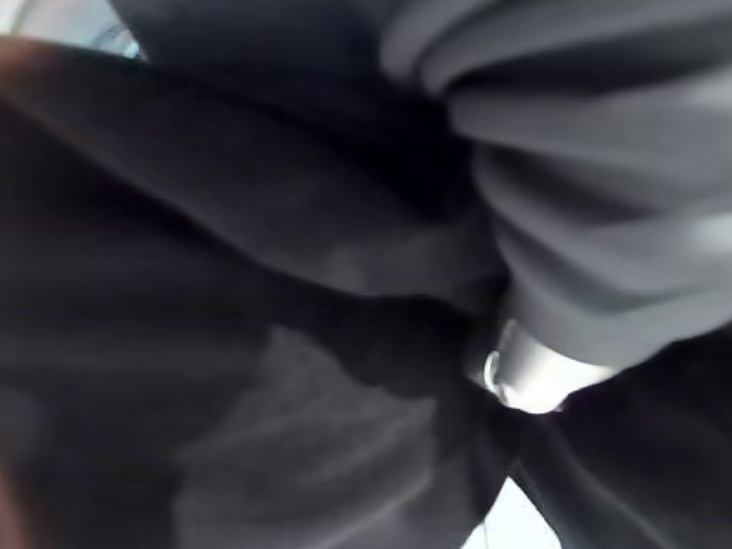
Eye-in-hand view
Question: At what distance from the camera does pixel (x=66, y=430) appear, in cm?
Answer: 8.4 cm.

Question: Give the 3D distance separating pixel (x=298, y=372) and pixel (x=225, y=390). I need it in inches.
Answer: 0.6 in.

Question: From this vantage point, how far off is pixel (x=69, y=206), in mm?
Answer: 88 mm.

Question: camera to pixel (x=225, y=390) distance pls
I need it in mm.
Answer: 93 mm.

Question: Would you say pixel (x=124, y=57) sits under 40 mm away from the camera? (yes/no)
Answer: No.

